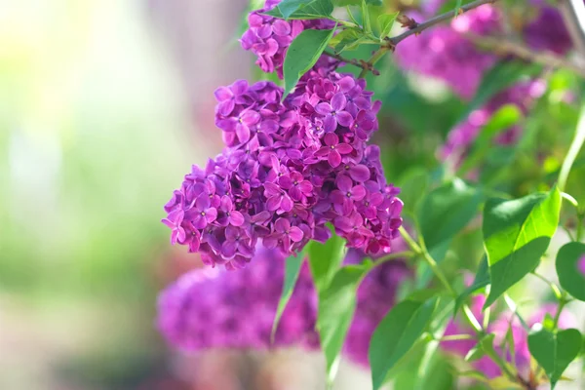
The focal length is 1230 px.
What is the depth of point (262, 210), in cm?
53.3
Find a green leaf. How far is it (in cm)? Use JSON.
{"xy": [518, 237], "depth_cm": 55.0}
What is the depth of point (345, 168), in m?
0.533
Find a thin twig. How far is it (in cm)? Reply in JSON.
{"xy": [353, 62], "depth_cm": 55.1}
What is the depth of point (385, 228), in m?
0.552
